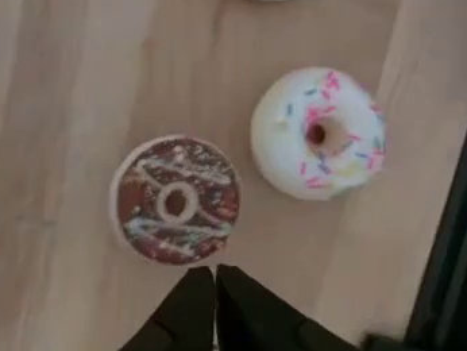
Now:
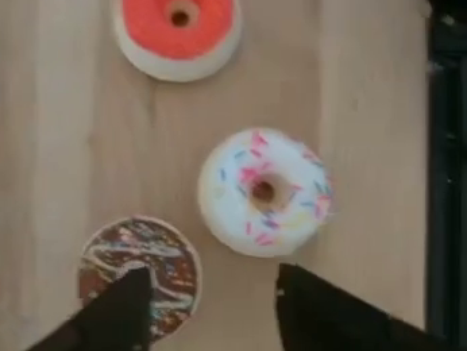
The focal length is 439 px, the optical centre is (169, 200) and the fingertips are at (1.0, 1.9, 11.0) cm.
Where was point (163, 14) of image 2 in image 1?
out of view
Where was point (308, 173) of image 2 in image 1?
[370, 125]
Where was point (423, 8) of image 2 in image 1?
out of view
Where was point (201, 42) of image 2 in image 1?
out of view
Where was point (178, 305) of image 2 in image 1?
[218, 233]
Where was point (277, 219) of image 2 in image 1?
[330, 164]
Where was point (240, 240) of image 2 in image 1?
[287, 178]
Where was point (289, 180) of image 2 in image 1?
[348, 128]
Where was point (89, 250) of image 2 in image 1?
[138, 163]
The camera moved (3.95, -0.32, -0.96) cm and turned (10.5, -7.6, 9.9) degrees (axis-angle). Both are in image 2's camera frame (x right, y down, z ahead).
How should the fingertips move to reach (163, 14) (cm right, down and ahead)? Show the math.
Same point in image 1: out of view, so can't triangulate
Depth ≈ 16.7 cm
Right of the camera = (x − centre x) × depth ÷ focal length = (163 − 169) × 16.7 ÷ 439 = -0.2 cm
Down from the camera = (y − centre y) × depth ÷ focal length = (14 − 200) × 16.7 ÷ 439 = -7.1 cm
Offset = (right, down, depth) − fingertips = (-0.2, -7.1, 16.7) − (1.0, 1.9, 11.0) = (-1.2, -9.0, 5.7) cm
Between the fingers? no
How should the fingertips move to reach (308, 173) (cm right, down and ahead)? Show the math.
Same point in image 1: (370, 125)
Lens distortion: small
Without the rotation = (370, 125) rotated by (-10.5, 7.6, -9.9) degrees = (430, 163)
Shift in x = 430 − 308 = 122 px
Pixels from centre = 430 − 169 = 261 px
Depth = (focal length × move right − pixels from centre × move ahead) ÷ shift = (439 × 3.95 − 261 × (-0.96)) ÷ 122 = (1734.05 − (-250.56)) ÷ 122 = 1984.61 ÷ 122 = 16.3 cm
Right of the camera = (x − centre x) × depth ÷ focal length = (308 − 169) × 16.3 ÷ 439 = 5.2 cm
Down from the camera = (y − centre y) × depth ÷ focal length = (173 − 200) × 16.3 ÷ 439 = -1.0 cm
Offset = (right, down, depth) − fingertips = (5.2, -1.0, 16.3) − (1.0, 1.9, 11.0) = (4.2, -2.9, 5.3) cm
Between the fingers? no
